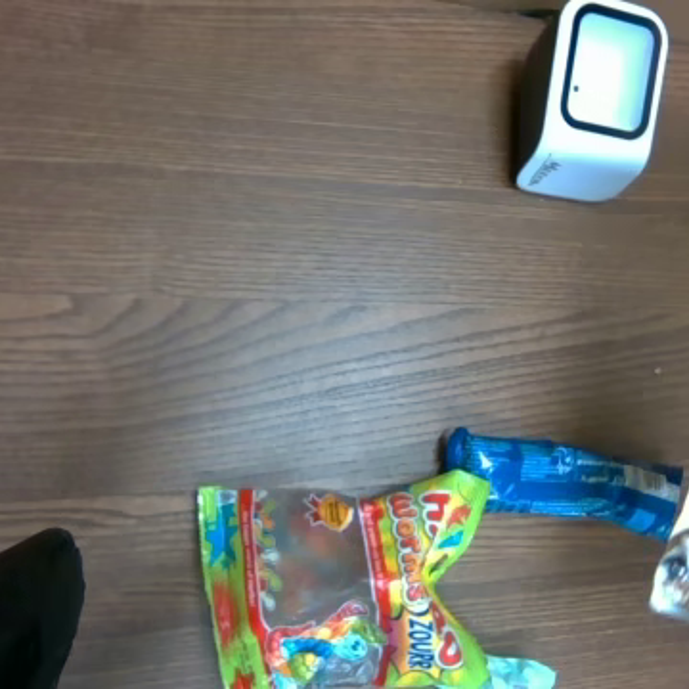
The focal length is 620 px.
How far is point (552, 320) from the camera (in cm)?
47.9
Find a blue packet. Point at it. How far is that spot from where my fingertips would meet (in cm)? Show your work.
Where the fingertips would meet: pixel (394, 566), depth ≈ 9.5 cm
Blue packet: pixel (554, 479), depth ≈ 42.0 cm
Forward = object depth - fingertip depth = 42.0 - 9.5 = 32.5 cm
Right of the fingertips ≈ 10.5 cm
Down from the fingertips ≈ 5.6 cm
Total distance = √(forward² + right² + down²) = √(32.5² + 10.5² + 5.6²) = 34.6 cm
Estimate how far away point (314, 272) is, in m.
0.43
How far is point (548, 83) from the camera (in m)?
0.44
